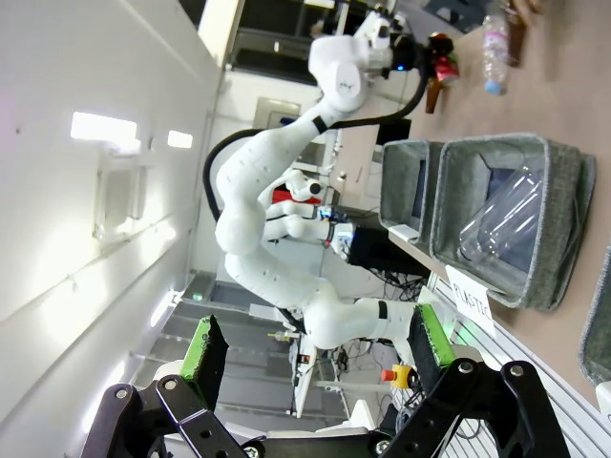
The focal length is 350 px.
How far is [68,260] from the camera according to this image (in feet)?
7.391

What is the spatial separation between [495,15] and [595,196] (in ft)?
1.326

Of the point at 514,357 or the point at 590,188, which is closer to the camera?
the point at 590,188

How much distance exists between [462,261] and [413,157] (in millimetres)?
352

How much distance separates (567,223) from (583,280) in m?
0.072

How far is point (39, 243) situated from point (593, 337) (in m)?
2.644

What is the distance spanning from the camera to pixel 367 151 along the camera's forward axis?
188.5cm

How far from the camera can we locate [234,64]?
4.793 meters

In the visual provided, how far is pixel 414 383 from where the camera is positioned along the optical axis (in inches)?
33.89

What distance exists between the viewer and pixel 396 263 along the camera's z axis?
63.62 inches

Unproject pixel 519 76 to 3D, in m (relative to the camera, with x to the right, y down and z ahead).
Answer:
(0.381, -0.281, 0.470)

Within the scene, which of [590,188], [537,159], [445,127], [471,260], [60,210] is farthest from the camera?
[60,210]

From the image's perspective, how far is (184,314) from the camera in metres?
4.311

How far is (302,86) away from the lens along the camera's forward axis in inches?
191.87

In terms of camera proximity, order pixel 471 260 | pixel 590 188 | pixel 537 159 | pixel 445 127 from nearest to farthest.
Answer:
pixel 590 188, pixel 537 159, pixel 471 260, pixel 445 127

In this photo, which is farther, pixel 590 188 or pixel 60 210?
pixel 60 210

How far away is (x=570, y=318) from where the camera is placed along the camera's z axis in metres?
0.328

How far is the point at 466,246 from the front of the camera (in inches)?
21.89

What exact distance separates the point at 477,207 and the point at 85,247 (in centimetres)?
280.3

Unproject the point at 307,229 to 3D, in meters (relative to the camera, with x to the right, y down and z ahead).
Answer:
(0.047, -0.055, 1.896)

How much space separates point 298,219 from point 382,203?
1.069 metres

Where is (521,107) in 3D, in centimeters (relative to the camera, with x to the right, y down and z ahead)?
(37.4, -22.2, 47.4)
